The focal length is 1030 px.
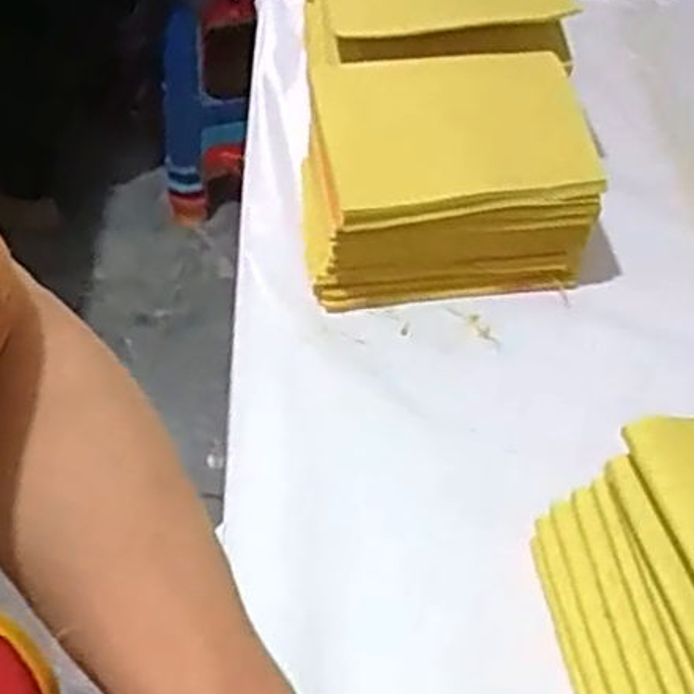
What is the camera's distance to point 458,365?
60.0 centimetres

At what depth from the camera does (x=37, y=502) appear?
318 millimetres

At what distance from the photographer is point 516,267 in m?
0.633

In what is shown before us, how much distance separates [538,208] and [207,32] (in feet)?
4.849

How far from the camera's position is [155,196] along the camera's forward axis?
2148 millimetres

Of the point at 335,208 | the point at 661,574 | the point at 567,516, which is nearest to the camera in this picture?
the point at 661,574

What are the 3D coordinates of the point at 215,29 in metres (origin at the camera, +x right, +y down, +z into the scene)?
(-0.248, -0.598, 1.924)

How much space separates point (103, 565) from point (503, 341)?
0.354 metres

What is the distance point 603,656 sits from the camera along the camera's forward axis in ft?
1.474

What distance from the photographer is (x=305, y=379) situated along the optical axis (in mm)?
591

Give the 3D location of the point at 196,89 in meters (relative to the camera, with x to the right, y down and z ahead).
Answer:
(-0.300, -0.514, 2.041)

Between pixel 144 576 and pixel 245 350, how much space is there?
298 millimetres

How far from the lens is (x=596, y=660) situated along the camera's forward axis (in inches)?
17.79

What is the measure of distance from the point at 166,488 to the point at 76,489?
0.027 meters

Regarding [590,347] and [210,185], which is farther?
[210,185]

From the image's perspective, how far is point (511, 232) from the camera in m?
0.614

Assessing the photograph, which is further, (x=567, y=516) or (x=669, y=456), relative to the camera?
(x=567, y=516)

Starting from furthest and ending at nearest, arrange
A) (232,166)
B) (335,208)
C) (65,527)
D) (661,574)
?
(232,166), (335,208), (661,574), (65,527)

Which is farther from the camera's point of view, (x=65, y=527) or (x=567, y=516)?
(x=567, y=516)

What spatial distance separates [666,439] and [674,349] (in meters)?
0.160

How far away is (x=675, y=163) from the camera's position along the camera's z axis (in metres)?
0.718

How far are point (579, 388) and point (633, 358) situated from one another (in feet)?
0.120

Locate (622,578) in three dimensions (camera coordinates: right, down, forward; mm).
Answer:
(119, 100, 449)
